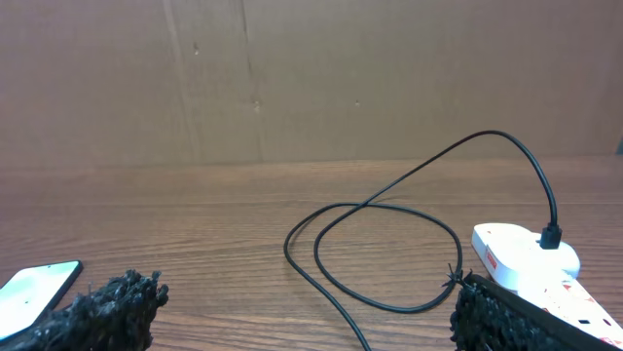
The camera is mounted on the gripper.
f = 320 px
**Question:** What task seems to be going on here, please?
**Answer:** Plugging in or unplugging a cable

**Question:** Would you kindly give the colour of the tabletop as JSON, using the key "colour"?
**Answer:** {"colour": "brown"}

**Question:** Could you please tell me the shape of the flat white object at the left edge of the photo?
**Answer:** It looks rectangular with a rounded corner.

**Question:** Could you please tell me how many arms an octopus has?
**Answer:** An octopus has eight arms.

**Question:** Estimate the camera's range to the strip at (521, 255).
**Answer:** 29.8 cm

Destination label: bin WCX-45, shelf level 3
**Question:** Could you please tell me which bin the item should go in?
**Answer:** Bin WCX-45

